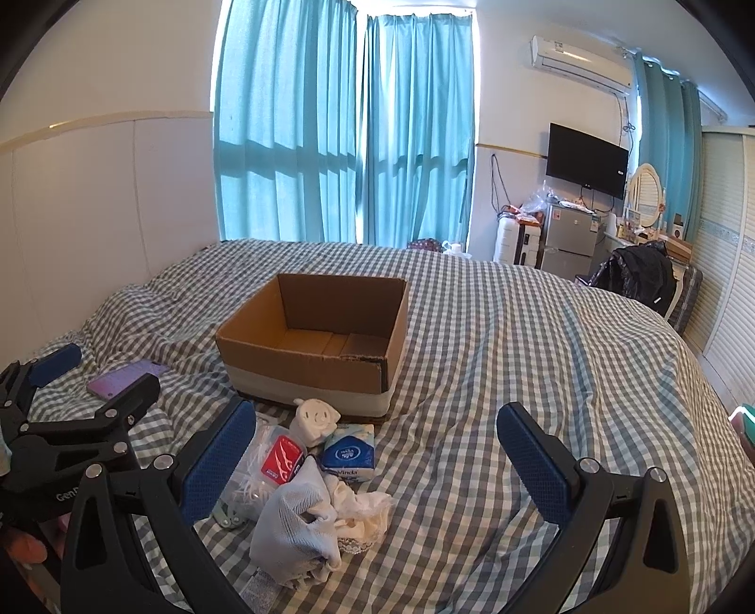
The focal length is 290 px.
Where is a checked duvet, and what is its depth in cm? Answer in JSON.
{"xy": [519, 354], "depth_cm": 41.8}
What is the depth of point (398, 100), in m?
1.91
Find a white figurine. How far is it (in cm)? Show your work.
Pixel: (314, 421)
Opposite edges: (293, 417), (334, 431)
Size in pixels = sqrt((334 - 293)^2 + (431 - 417)^2) = 43 px
Actual size: about 4.4 cm
Depth = focal length * actual size / size in pixels = 290 * 4.4 / 43 = 29.7 cm
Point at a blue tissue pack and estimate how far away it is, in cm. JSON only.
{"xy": [349, 454], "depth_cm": 27.0}
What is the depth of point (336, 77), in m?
1.44
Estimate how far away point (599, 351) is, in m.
0.41
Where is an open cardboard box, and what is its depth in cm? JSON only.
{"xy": [307, 364], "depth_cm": 29.9}
